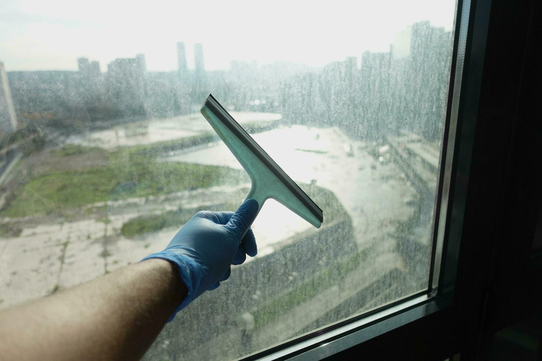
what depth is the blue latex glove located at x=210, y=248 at Roughly 56.7 cm
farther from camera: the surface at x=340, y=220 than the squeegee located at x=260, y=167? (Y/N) Y
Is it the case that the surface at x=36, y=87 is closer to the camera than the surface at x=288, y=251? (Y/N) Y
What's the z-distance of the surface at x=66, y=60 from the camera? Roughly 53.9 cm
